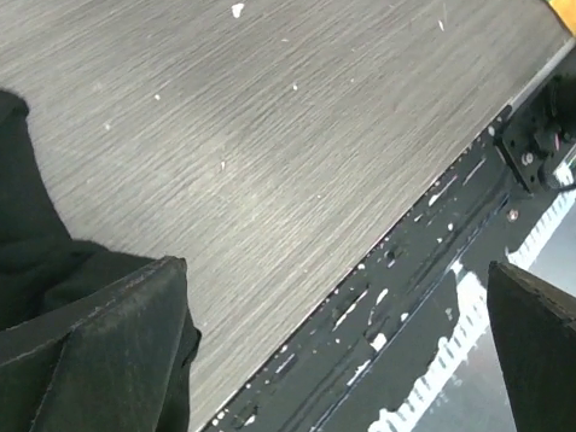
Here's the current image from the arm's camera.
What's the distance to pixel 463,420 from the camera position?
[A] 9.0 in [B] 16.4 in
B

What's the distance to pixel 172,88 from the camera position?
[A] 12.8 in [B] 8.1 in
A

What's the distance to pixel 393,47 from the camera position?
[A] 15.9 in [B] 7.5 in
A

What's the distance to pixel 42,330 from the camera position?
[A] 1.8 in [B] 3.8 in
B

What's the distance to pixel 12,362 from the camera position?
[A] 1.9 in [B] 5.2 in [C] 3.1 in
C

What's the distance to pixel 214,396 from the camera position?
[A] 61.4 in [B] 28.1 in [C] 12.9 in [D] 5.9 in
C

